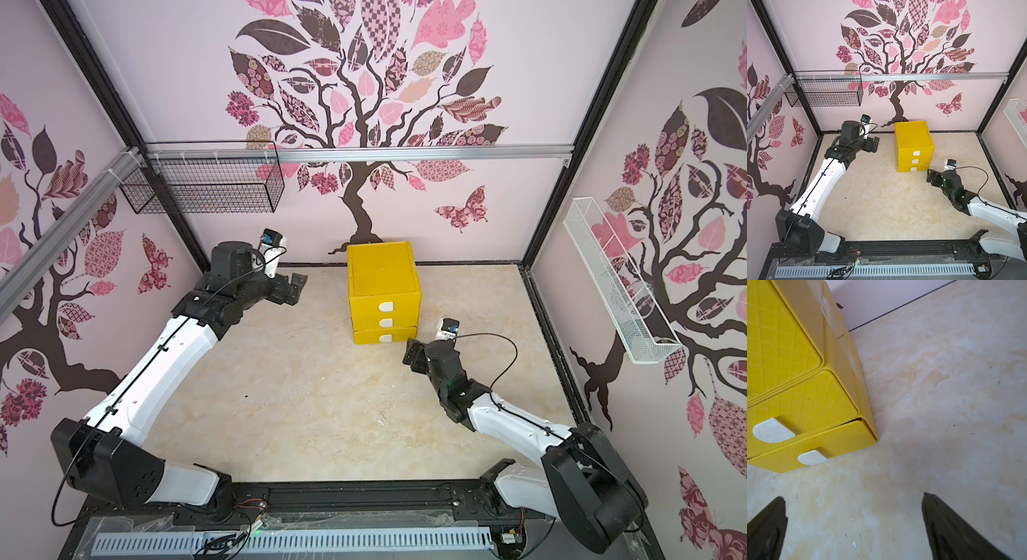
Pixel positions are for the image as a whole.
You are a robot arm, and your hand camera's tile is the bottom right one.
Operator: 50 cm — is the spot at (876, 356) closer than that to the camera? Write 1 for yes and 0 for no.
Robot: 1
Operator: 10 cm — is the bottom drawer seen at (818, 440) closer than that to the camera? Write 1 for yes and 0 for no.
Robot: 0
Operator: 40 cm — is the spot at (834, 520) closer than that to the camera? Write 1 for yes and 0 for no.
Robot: 1
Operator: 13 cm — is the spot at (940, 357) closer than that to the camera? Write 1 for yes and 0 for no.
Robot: 0
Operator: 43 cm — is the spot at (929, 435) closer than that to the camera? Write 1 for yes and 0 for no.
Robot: 1
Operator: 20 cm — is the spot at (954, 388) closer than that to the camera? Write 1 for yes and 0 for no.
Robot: 0
